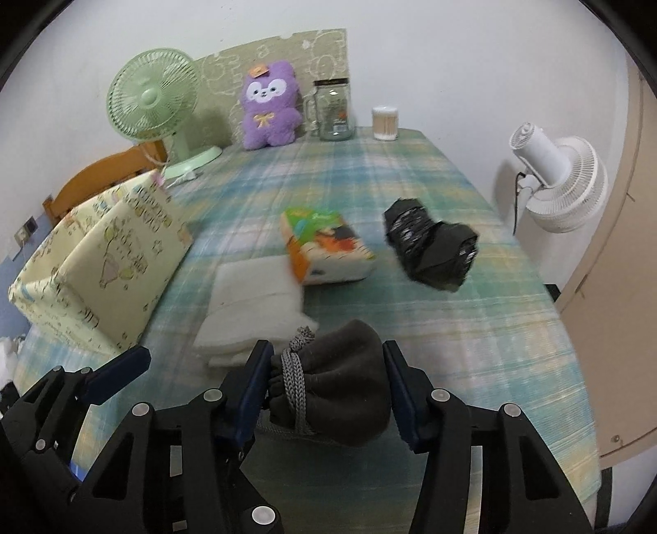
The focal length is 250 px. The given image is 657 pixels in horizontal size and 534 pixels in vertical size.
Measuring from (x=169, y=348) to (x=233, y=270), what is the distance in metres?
0.083

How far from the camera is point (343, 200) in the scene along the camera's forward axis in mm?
287

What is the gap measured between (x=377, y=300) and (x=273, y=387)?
0.348 ft

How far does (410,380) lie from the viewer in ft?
0.280

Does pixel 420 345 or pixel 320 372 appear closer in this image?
pixel 320 372

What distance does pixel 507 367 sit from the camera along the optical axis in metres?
0.129

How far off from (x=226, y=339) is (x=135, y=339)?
0.337 feet

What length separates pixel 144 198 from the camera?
0.175 metres

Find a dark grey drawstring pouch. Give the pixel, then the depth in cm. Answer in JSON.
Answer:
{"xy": [349, 382], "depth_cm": 9.6}

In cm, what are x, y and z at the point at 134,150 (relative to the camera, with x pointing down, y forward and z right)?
(-41.5, 54.2, -60.4)

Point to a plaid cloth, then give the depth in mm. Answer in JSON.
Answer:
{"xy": [452, 329], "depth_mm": 157}

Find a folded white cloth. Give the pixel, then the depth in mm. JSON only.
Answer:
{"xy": [255, 304], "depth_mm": 156}

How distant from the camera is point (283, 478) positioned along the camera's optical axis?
0.341 ft

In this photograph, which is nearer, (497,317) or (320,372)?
(320,372)

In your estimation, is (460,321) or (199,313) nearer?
(460,321)

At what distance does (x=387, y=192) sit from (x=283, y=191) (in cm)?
13.6

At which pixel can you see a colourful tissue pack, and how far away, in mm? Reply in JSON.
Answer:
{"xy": [325, 247], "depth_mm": 178}

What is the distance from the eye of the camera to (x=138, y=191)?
6.57 inches

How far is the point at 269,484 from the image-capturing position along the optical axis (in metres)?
0.101

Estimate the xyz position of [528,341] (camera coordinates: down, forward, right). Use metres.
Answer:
(0.043, 0.137, 0.147)

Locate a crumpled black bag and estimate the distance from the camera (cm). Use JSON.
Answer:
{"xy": [431, 247], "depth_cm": 17.0}

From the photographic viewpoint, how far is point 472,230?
0.156m

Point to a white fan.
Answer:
[559, 181]
